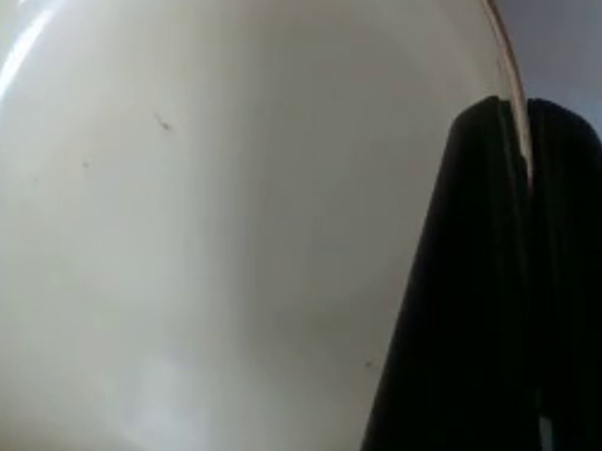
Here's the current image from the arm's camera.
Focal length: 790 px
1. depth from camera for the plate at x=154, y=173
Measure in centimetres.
17.6
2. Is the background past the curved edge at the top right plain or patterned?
It looks plain, with a greyish-purple tone.
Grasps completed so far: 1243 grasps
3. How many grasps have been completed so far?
1243 grasps
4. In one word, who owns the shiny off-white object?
Unknown
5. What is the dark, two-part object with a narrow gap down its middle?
A gripper's fingers
